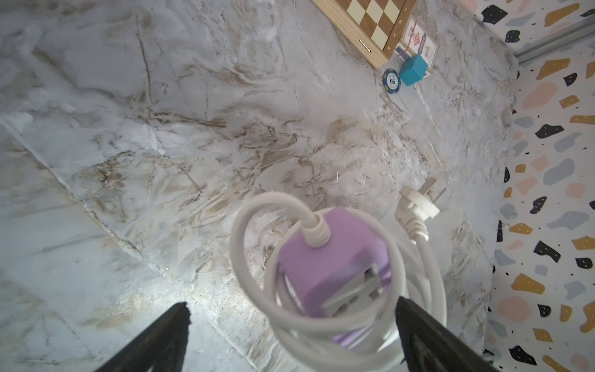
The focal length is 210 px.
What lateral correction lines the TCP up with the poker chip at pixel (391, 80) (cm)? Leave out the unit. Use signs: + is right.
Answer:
17.4
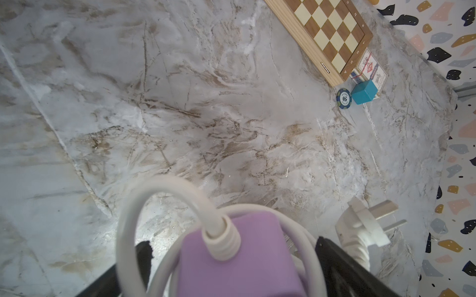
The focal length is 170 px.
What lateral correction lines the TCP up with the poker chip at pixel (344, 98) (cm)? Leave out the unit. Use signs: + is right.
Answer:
22.7
